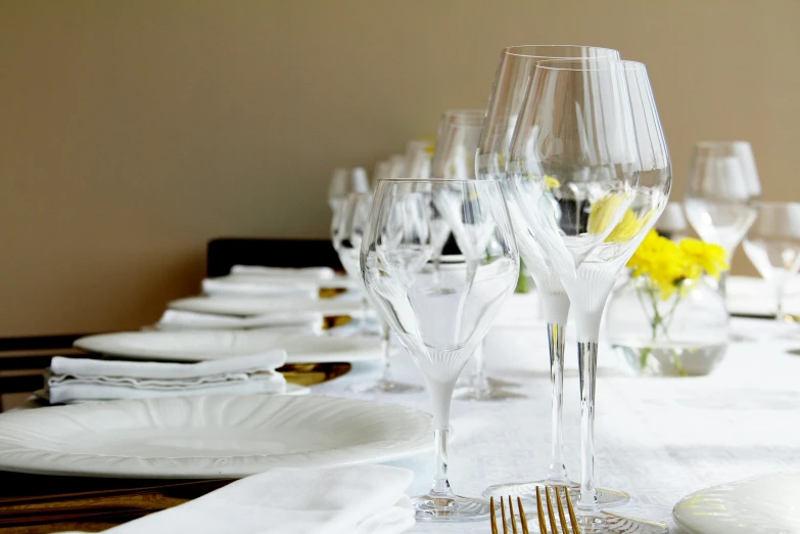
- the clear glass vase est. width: 111 mm
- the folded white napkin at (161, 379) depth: 1111 mm
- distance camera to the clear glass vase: 1394 mm
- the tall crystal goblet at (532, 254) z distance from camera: 935 mm
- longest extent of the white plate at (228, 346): 263 mm
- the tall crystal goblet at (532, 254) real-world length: 277 mm
